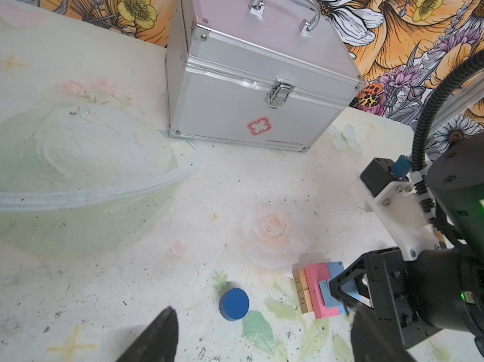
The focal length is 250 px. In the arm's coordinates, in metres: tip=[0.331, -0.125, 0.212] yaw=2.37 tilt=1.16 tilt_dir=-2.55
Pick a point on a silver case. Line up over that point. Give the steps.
Silver case: pixel (258, 93)
Going straight down, the gripper lands at: (173, 361)
Gap right in the image ≈ 0.035 m
Gap up in the image ≈ 0.270 m
Image right, in the arm's axes = (cos(yaw), sin(yaw)) = (cos(2.37), sin(2.37)) = (-0.717, 0.697)
Image up, in the arm's axes = (-sin(yaw), cos(yaw)) = (-0.697, -0.717)
Move = gap right × image right + gap up × image up = 0.035 × (-0.717, 0.697) + 0.270 × (-0.697, -0.717) = (-0.213, -0.169) m
Goal = tip + move = (0.331, -0.125) + (-0.213, -0.169) = (0.118, -0.294) m
Length of the move = √((-0.213)² + (-0.169)²) = 0.272 m
Already lined up (within 0.02 m)? 0.272 ≥ 0.02, so no
